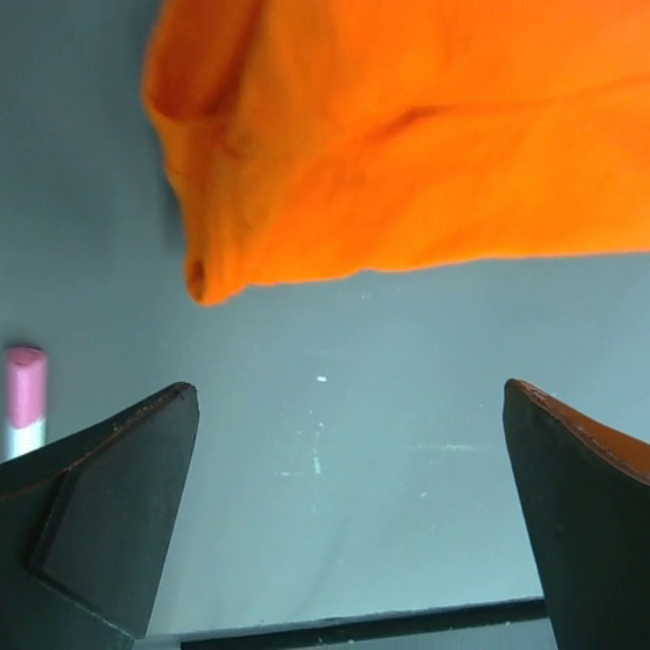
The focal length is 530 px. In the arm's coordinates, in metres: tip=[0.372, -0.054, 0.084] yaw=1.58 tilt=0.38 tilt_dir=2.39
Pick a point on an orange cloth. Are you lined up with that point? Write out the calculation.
Orange cloth: pixel (344, 136)
Spot straight below the gripper: (304, 282)
Gap right in the image ≈ 0.012 m
Gap up in the image ≈ 0.060 m
Image right, in the arm's axes = (cos(yaw), sin(yaw)) = (cos(1.58), sin(1.58)) = (-0.009, 1.000)
Image up, in the arm's axes = (-sin(yaw), cos(yaw)) = (-1.000, -0.009)
Move = gap right * image right + gap up * image up = 0.012 * (-0.009, 1.000) + 0.060 * (-1.000, -0.009) = (-0.060, 0.011) m
Goal = tip + move = (0.372, -0.054) + (-0.060, 0.011) = (0.312, -0.043) m
Length of the move = sqrt((-0.060)^2 + 0.011^2) = 0.061 m
Lined up (within 0.02 m)? 0.061 >= 0.02, so no
